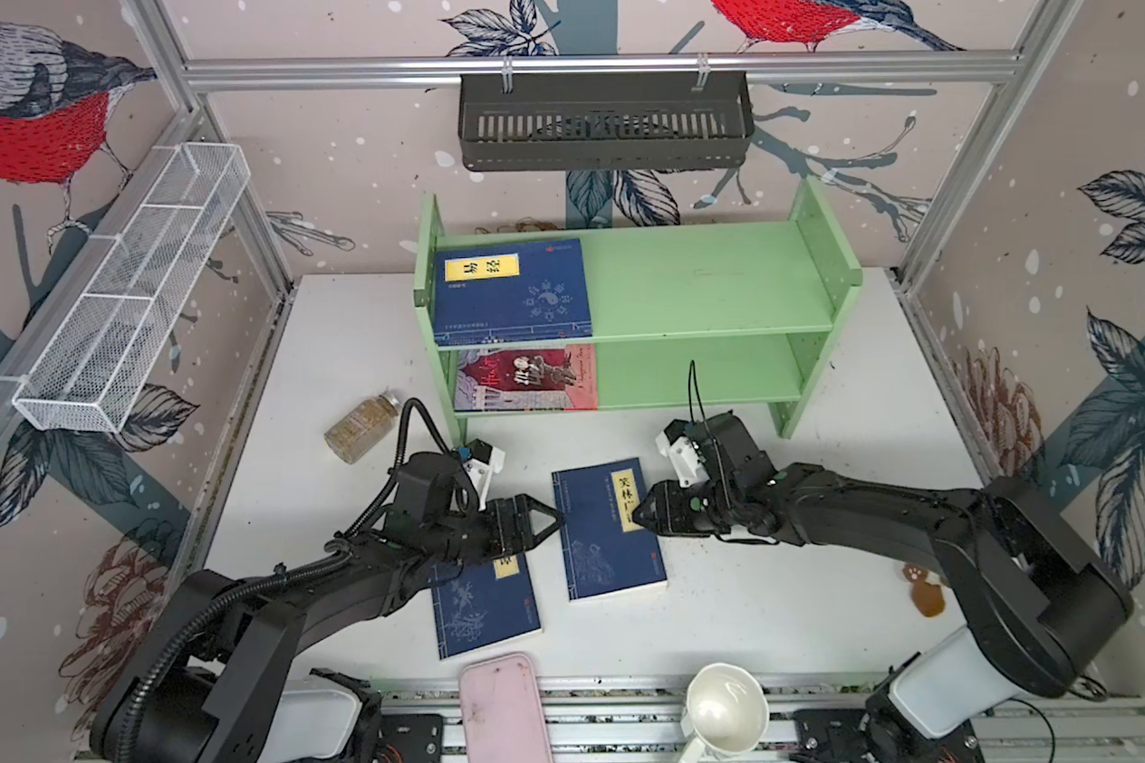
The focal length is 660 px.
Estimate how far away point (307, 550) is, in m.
0.666
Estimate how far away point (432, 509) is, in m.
0.719
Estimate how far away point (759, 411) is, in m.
1.029
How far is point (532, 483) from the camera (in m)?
0.965
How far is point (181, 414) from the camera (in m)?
0.971
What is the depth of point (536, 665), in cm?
80.5
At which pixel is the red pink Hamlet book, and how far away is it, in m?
(505, 378), 0.925 m
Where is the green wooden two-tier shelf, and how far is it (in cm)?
(675, 326), 79.0 cm
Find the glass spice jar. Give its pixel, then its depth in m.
(350, 437), 0.959 m
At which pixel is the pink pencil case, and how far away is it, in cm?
(510, 739), 73.1 cm
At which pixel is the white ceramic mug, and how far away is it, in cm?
(726, 710), 75.8 cm
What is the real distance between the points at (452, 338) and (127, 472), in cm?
47.3
